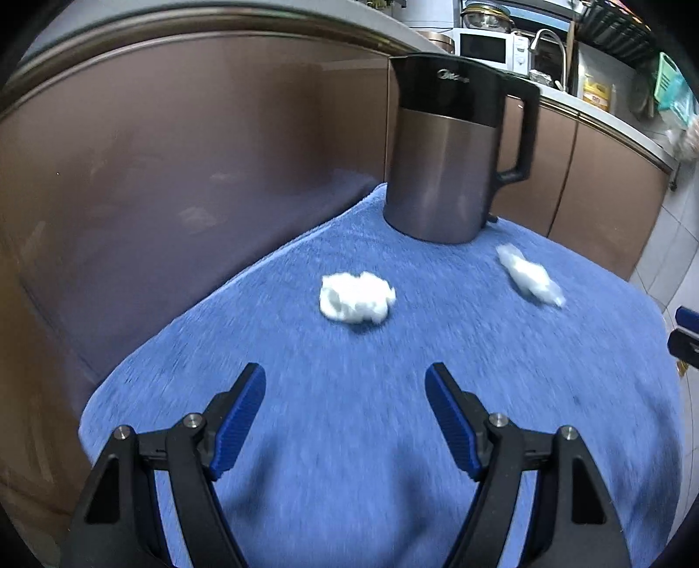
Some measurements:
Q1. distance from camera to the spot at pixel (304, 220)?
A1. That's 36 cm.

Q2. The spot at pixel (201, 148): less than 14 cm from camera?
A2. No

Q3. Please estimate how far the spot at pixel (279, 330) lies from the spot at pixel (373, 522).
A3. About 17 cm, straight-line.

